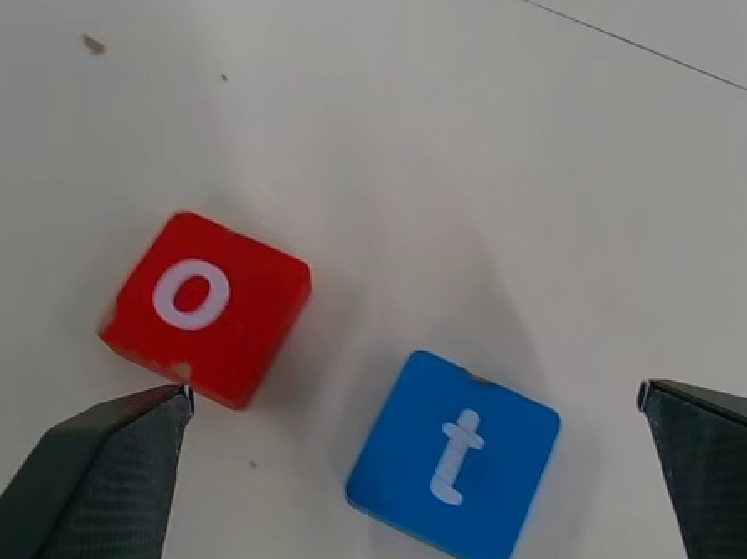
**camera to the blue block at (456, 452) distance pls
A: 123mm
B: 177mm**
A

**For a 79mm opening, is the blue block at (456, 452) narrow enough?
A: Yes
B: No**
A

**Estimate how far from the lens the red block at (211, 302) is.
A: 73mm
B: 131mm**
B

